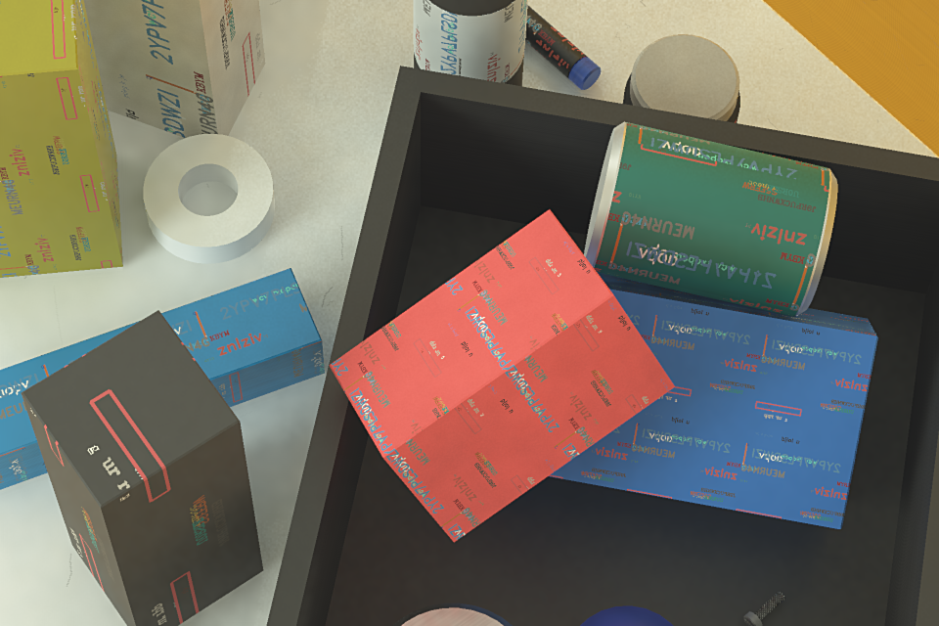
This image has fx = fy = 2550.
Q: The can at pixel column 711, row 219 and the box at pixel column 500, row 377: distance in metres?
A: ~0.14 meters
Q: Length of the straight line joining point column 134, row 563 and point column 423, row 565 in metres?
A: ~0.17 meters
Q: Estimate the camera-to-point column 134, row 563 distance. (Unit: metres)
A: ~1.17 meters
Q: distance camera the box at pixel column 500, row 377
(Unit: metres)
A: ~1.13 meters
